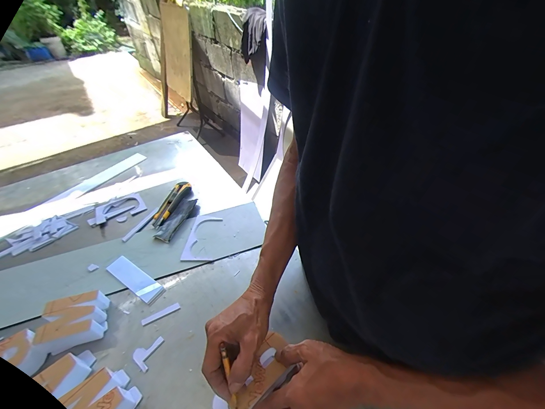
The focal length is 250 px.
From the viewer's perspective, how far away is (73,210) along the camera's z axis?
658 mm

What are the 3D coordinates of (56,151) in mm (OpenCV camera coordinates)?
(-1911, -470, 2229)

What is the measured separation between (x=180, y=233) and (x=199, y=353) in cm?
26.5

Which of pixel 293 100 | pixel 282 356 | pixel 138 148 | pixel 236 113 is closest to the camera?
pixel 293 100

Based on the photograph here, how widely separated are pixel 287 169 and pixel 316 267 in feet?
0.54

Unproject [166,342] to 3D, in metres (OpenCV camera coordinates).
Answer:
(-0.180, 0.234, 0.427)

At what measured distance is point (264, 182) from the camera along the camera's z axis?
1.60 metres

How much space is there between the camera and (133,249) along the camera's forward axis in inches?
22.21

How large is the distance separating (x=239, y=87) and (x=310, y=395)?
194.2cm

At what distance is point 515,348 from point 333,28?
1.103 feet

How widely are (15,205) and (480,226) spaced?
3.205 feet

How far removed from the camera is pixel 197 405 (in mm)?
367

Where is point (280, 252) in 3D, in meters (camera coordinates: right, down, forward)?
(0.012, 0.072, 0.382)

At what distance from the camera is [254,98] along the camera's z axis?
67.90 inches

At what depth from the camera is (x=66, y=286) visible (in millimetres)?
499

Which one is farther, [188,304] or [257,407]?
[188,304]

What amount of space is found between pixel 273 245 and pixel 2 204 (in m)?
0.79

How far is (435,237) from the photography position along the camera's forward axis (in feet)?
0.79

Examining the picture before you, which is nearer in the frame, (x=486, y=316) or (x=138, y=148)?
(x=486, y=316)

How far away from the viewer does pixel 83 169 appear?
2.548ft

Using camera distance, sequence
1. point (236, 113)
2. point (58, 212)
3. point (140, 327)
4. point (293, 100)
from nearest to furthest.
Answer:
point (293, 100)
point (140, 327)
point (58, 212)
point (236, 113)

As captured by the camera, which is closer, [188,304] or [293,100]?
[293,100]

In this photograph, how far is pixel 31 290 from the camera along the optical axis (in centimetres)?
49.8
